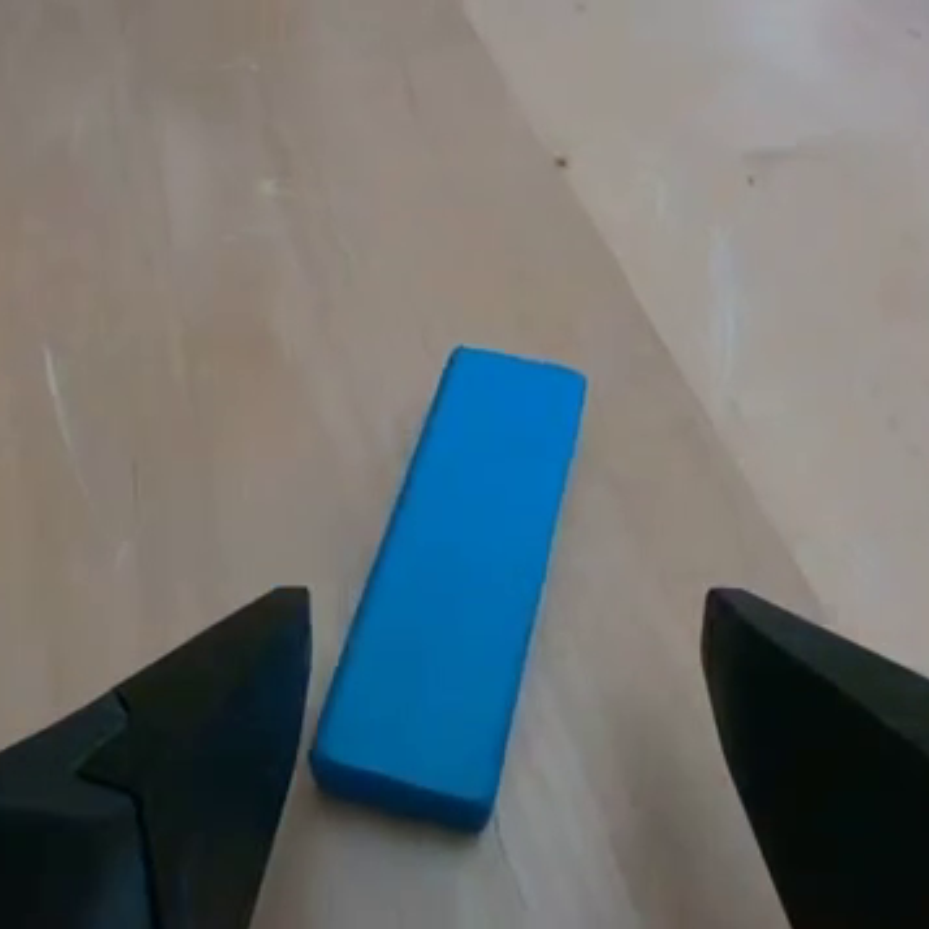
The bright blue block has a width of 2.5 centimetres.
